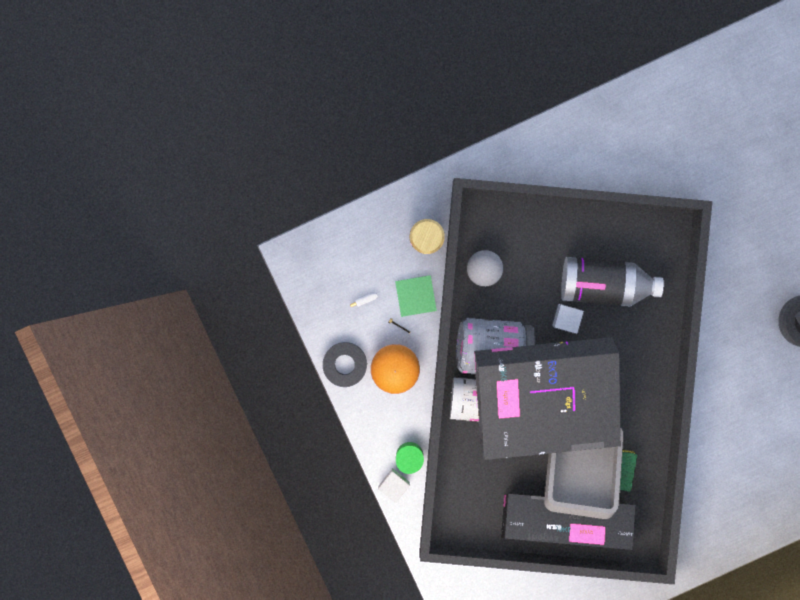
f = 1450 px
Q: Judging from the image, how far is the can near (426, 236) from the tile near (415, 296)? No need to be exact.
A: Taking depth into account, the can near (426, 236) and the tile near (415, 296) are 16 cm apart.
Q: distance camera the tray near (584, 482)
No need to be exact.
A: Relative to the camera, the tray near (584, 482) sits at a depth of 227 cm.
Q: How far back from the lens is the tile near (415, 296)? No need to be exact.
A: The tile near (415, 296) lies at roughly 231 cm from the camera.
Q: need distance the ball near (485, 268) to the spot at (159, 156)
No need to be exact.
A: The ball near (485, 268) and the spot at (159, 156) are 112 cm apart.
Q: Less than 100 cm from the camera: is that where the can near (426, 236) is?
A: No.
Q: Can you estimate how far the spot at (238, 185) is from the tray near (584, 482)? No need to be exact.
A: Straight-line distance, the tray near (584, 482) to the spot at (238, 185): 119 cm.
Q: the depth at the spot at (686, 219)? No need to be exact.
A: The camera's distance to the spot at (686, 219) comes out to 231 cm.
